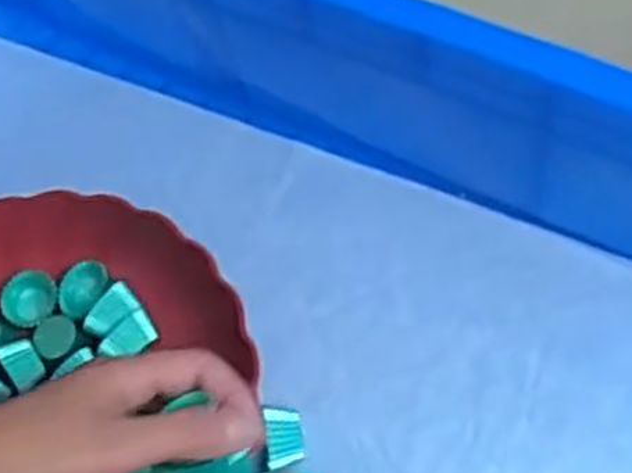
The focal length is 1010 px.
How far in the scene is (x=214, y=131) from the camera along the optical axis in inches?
24.23

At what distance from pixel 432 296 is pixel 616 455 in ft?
0.404

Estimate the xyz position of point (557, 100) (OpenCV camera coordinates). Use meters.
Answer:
(0.106, -0.060, 0.438)

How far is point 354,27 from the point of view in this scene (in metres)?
0.476

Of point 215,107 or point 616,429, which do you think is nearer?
point 616,429

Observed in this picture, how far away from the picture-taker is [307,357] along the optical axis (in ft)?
1.806

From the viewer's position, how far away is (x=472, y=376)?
0.529 m

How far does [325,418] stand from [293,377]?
3.0 centimetres

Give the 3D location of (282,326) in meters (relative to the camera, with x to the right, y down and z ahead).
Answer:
(-0.018, 0.050, 0.562)

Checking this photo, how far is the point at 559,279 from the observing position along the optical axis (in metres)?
0.542

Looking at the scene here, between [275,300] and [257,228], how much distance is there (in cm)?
4.7

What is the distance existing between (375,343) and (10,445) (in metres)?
0.225

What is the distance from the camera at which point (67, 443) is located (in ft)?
1.238

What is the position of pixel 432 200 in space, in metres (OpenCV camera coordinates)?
(0.067, -0.021, 0.574)

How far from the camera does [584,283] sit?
1.770 feet

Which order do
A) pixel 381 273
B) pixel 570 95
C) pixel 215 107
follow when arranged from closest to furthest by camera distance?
pixel 570 95
pixel 381 273
pixel 215 107

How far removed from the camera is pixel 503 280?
0.545m

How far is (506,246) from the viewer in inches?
21.76

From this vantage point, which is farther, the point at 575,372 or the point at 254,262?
the point at 254,262

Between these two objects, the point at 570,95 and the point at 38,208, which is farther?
the point at 38,208

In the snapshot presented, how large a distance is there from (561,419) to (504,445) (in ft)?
0.106

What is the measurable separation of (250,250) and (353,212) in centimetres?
6.3

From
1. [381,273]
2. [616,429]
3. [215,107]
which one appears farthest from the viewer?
[215,107]
